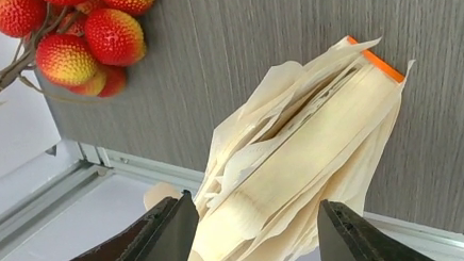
> Suppose a toss meant for the bright orange strip hit the lychees instead. Did it go wide to the right or left of the target, as seen by the camera?
Left.
> Name the side of the bright orange strip where the lychees is, left or right.
Left.
